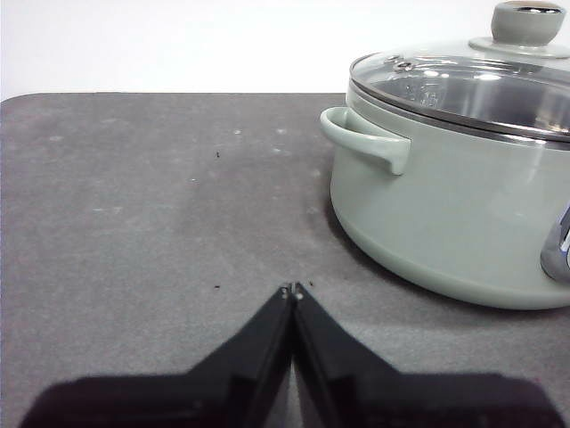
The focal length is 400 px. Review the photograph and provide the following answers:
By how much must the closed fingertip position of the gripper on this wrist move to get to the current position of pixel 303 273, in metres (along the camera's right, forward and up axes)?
(0.009, 0.189, -0.020)

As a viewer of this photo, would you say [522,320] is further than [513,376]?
Yes

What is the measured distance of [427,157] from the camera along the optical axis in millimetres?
247

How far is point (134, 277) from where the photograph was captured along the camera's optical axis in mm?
308

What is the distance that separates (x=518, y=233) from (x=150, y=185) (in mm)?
345

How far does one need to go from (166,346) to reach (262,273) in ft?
0.302

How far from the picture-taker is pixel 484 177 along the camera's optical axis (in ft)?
0.763

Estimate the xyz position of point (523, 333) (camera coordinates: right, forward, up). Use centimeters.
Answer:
(15.8, 27.8, -8.1)

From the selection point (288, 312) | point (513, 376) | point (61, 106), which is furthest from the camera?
point (61, 106)

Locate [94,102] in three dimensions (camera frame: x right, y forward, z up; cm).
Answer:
(-31.5, 65.1, 17.8)

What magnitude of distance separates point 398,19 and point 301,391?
29.98 inches

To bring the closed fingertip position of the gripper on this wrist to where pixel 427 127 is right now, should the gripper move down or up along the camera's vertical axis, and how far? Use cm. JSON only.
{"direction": "up", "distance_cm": 7.9}

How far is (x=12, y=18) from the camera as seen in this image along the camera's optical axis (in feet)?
2.072

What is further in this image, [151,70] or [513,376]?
[151,70]

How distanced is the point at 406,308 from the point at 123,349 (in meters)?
0.192

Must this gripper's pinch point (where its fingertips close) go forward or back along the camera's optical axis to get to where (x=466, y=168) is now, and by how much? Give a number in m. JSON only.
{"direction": "forward", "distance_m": 0.103}

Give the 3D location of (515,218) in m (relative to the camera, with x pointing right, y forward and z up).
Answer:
(0.130, 0.236, -0.002)

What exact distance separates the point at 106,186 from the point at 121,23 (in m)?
0.382

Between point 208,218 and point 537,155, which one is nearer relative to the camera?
point 537,155

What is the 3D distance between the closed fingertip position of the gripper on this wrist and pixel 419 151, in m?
0.154

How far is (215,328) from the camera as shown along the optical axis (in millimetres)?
270

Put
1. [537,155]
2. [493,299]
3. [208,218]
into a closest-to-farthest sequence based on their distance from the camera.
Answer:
[537,155], [493,299], [208,218]

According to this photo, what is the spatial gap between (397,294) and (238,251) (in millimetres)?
134

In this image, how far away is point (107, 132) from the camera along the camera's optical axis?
549mm

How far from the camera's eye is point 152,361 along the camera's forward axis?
0.808 feet

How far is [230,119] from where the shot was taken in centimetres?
62.1

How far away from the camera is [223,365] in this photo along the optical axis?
0.268ft
